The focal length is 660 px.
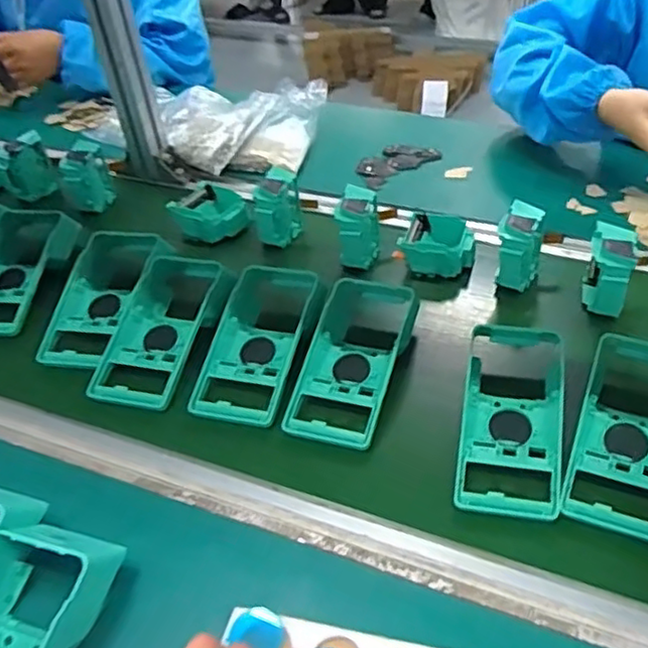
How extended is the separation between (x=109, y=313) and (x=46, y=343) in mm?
69

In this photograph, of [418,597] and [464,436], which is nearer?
[418,597]

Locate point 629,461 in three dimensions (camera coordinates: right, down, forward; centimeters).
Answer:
(24.4, 11.0, 50.5)

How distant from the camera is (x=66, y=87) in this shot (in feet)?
4.029

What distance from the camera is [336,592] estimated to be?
46.8 cm

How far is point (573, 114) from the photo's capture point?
816mm

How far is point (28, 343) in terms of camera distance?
70.8 cm

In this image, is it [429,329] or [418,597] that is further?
[429,329]

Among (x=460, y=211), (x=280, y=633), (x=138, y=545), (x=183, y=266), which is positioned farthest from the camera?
(x=460, y=211)

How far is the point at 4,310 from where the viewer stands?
0.767 meters

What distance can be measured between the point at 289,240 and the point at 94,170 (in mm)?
290

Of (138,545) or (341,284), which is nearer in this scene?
(138,545)

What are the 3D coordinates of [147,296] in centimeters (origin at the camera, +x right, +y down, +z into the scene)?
(-18.0, -2.6, 70.2)

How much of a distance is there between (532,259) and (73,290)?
0.496 meters

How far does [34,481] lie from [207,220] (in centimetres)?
38.5

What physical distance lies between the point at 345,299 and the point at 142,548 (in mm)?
299

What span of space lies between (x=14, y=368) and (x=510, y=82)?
0.720 m

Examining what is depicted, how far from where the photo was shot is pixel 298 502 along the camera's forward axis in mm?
522

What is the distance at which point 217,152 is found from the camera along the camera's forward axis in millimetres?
949

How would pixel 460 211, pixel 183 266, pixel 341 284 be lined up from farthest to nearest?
pixel 460 211
pixel 183 266
pixel 341 284

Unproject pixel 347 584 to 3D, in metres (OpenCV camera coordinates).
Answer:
(0.018, 0.189, 0.469)

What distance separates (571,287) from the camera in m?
0.724

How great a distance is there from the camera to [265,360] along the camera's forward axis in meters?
0.642
